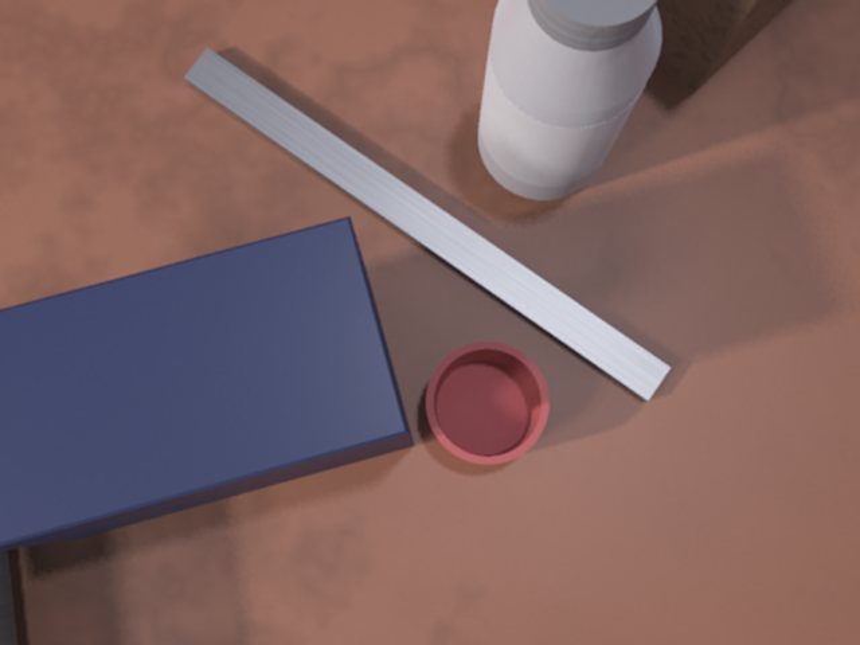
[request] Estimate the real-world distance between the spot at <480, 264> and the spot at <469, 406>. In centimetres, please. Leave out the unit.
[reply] 4.5
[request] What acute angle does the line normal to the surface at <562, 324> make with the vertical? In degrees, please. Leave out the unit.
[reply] 0
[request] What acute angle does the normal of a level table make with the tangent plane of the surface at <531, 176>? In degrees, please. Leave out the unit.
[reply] 0
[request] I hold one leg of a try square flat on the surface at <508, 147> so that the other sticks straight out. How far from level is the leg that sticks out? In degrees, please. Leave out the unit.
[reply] 0
